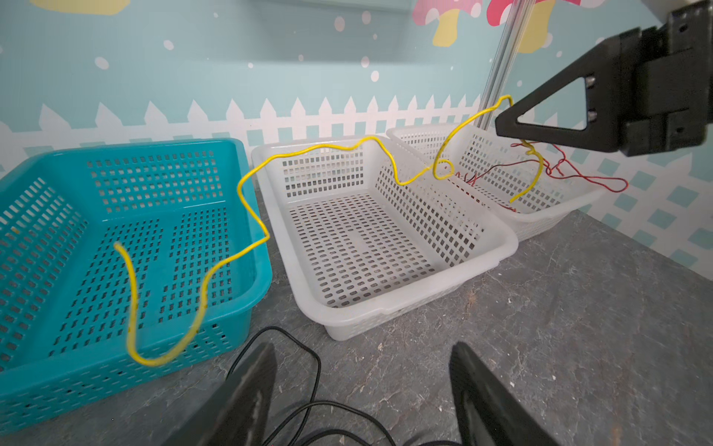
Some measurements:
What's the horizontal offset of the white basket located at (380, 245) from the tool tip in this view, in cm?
Right: 3.5 cm.
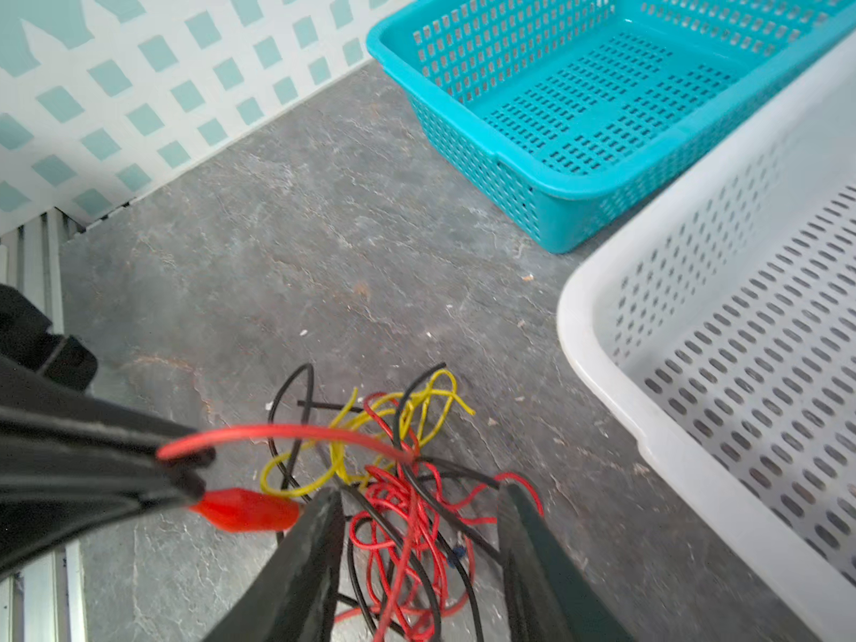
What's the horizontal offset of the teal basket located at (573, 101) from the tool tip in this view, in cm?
Right: 16.4 cm.
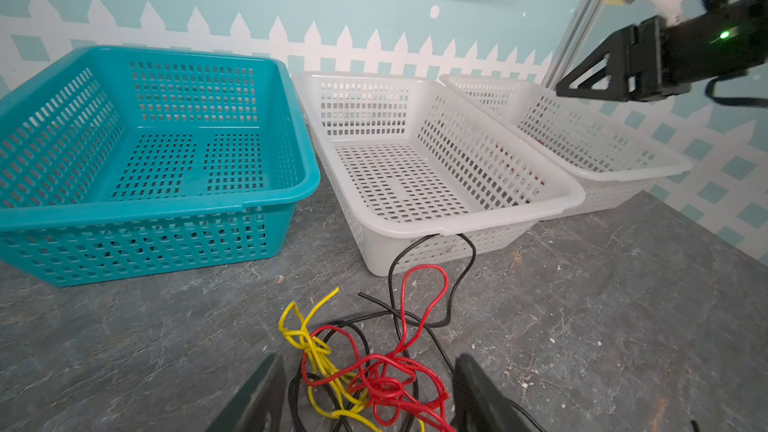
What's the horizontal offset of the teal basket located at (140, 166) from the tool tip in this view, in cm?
Left: 29.7 cm.
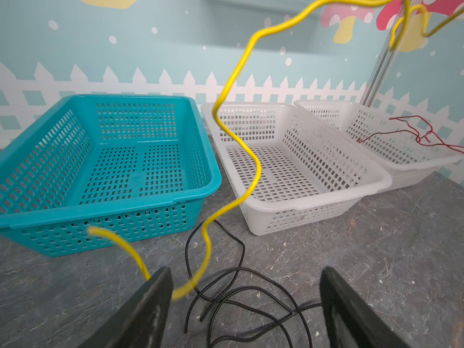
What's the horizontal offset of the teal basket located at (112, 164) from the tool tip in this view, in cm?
Left: 27.8 cm.
